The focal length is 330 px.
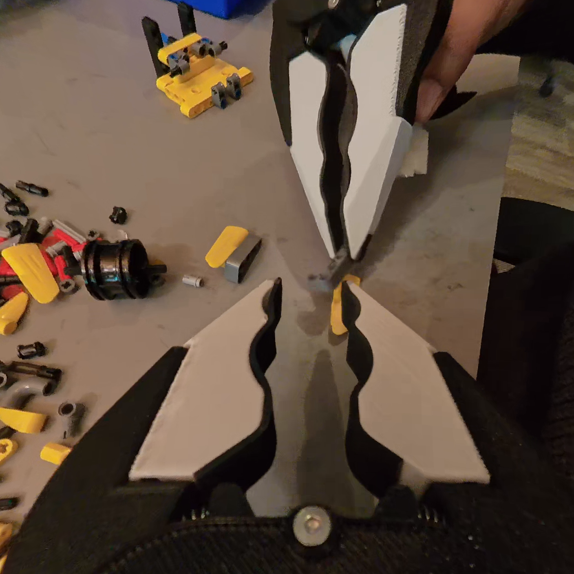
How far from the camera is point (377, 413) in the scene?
0.072 meters

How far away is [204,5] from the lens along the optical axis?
1.078 feet

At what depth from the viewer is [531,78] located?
170.7 cm

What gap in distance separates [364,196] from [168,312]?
117 millimetres

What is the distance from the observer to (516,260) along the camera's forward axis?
0.322 m

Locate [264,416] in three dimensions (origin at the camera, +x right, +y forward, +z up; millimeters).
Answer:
(-5, 73, -30)

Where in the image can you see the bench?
(138, 146)

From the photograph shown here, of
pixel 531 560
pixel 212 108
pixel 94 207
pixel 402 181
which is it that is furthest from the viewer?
pixel 212 108

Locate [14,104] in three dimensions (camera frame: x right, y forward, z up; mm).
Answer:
(-182, 257, 121)

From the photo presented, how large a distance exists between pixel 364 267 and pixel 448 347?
68mm

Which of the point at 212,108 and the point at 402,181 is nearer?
the point at 402,181

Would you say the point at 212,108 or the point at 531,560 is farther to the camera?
the point at 212,108

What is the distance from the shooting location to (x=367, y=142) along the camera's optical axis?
0.151 metres

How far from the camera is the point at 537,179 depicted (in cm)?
133.1

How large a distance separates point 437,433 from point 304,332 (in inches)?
4.52

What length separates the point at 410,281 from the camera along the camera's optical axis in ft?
0.646

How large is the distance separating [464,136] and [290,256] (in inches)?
7.48

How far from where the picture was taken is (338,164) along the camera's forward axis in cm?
17.8
